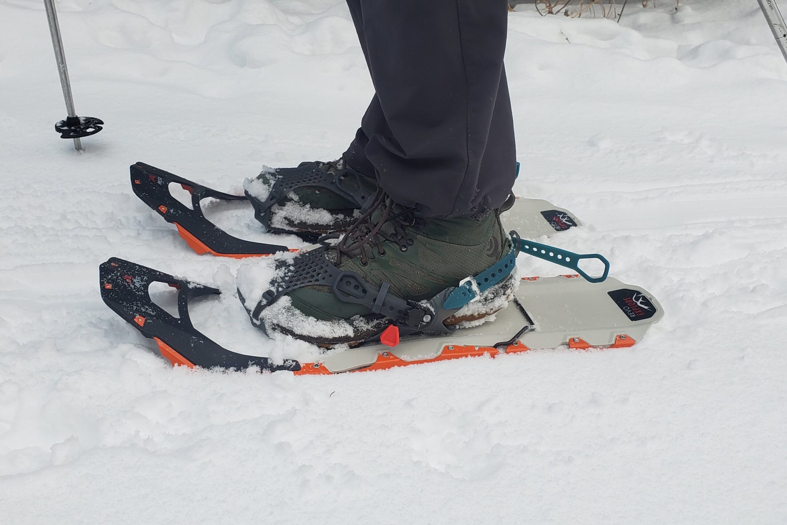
distance from the green hiking boot at (387, 276) to the black binding strap at (341, 288) in cm? Just the number.

5.1

the orange traction rail at (393, 360) vs the green hiking boot at (387, 276), which is bigger irl

orange traction rail

Would the green hiking boot at (387, 276) go between two walls 20 centimeters apart? Yes or no?

Yes

Say the depth of the green hiking boot at (387, 276). I need it in cm. Just the number.

94.5

